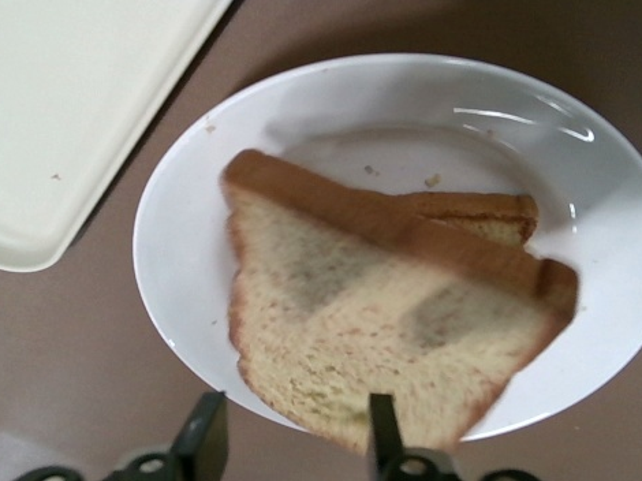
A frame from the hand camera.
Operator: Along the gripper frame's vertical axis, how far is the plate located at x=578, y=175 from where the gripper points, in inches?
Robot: Up by 3.0 inches.
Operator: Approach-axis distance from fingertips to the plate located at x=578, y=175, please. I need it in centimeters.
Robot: 3.2 centimeters.
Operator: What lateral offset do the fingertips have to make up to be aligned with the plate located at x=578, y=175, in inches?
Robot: Right by 3.9 inches.
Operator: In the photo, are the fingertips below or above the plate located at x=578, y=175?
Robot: Below.
